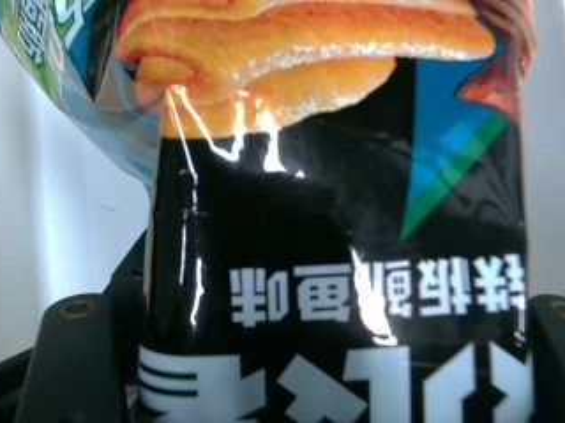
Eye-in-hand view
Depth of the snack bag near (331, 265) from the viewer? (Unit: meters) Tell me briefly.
Seen from the camera, the snack bag near (331, 265) lies at a depth of 0.06 m.
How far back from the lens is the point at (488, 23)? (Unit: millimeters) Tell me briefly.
In camera coordinates, the point at (488, 23) has a depth of 61 mm.
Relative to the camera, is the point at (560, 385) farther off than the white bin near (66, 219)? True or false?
false
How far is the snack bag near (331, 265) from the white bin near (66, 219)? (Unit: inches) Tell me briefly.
The distance from the snack bag near (331, 265) to the white bin near (66, 219) is 5 in.
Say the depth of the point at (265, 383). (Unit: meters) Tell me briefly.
The z-distance from the camera to the point at (265, 383) is 0.06 m.
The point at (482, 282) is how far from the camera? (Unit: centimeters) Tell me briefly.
The point at (482, 282) has a depth from the camera of 6 cm.
